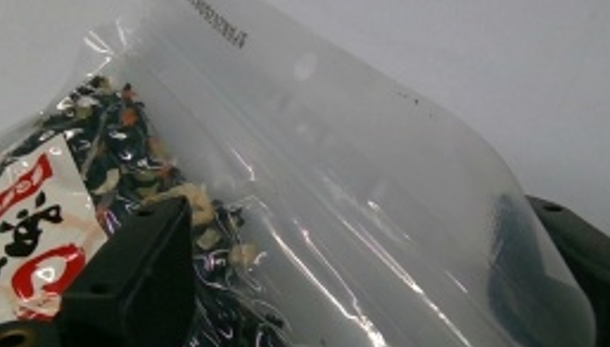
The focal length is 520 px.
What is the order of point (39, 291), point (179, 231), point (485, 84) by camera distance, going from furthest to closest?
point (485, 84) > point (39, 291) > point (179, 231)

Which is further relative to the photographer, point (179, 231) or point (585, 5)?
point (585, 5)

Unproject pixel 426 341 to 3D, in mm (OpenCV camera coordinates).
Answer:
(20, 28, 86)

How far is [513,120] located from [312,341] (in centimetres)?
8.1

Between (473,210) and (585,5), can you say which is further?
(585,5)

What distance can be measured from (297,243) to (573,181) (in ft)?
0.22

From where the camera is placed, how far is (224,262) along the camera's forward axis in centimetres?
10.2

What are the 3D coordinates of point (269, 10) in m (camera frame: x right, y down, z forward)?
(-0.013, -0.061, 0.197)

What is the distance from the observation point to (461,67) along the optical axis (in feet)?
0.50

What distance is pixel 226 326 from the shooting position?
9.3cm

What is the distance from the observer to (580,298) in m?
0.07

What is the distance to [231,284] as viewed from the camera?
0.325ft

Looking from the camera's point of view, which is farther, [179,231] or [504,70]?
[504,70]

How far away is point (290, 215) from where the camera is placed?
0.365ft

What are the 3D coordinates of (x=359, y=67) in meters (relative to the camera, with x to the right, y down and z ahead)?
(0.017, -0.032, 0.161)

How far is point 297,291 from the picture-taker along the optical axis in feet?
0.31

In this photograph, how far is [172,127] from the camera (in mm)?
158

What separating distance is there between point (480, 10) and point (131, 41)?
135 millimetres

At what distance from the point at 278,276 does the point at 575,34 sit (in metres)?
0.11

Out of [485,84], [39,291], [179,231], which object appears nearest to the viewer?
[179,231]

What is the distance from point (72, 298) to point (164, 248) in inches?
0.70

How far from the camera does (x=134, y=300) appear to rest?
0.221ft

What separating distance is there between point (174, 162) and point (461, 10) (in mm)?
102
